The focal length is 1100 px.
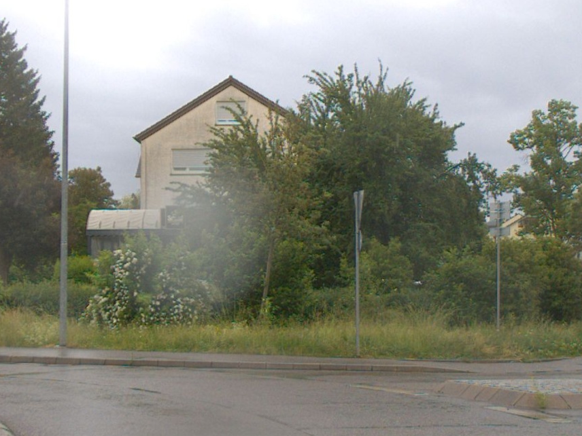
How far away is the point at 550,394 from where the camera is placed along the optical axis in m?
13.7

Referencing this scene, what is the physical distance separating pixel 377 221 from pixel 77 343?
14.8m

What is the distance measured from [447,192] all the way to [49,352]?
18479mm

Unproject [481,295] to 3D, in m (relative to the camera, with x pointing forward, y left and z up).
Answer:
(29.06, -5.04, -1.94)

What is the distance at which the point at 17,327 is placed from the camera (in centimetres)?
2346

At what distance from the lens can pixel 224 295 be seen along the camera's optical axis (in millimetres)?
30373

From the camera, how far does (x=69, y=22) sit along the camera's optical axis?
23.2 meters

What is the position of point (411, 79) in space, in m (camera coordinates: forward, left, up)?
(37.72, -4.11, 4.49)

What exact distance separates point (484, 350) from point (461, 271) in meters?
5.35

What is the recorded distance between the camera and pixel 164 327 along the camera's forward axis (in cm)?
2331

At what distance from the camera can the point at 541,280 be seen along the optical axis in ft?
97.7

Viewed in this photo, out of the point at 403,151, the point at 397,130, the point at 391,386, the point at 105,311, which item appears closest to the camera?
the point at 391,386

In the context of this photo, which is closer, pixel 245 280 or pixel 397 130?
pixel 245 280

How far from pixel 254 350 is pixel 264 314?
387cm

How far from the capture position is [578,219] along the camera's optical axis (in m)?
70.5

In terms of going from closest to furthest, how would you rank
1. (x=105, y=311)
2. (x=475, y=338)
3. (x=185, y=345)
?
(x=185, y=345), (x=475, y=338), (x=105, y=311)

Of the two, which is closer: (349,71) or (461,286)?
(461,286)

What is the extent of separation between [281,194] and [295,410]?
13.8m

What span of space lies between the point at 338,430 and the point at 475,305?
1889 centimetres

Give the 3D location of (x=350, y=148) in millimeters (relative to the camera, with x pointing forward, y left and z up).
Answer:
(33180, -1786, 1996)

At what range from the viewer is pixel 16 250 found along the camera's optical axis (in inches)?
2236

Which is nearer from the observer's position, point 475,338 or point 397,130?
point 475,338

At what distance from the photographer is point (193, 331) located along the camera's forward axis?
901 inches
